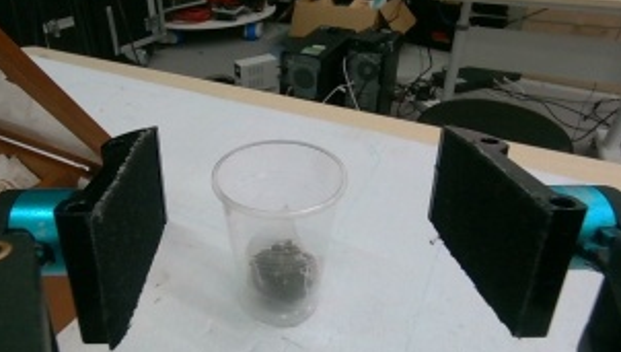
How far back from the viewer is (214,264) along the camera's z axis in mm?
304

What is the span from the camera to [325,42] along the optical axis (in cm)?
180.7

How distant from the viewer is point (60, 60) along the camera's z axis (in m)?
0.666

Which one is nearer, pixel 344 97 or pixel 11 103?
pixel 11 103

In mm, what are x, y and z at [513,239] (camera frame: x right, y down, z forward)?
(36, 11, 83)

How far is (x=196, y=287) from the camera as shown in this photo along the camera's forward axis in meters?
0.287

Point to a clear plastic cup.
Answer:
(280, 231)

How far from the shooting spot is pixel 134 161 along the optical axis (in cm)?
8.9

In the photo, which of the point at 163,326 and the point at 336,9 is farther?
the point at 336,9

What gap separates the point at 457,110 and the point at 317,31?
1.026 metres

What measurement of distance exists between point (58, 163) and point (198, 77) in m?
2.178

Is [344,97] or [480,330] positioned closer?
[480,330]

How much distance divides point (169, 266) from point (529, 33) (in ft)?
5.875

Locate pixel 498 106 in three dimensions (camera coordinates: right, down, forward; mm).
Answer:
(432, -162, 1088)

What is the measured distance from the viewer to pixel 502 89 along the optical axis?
2.392m

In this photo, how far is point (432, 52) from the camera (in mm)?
2821

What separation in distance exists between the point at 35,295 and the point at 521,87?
264.3 centimetres

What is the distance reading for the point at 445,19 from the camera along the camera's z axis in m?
2.741
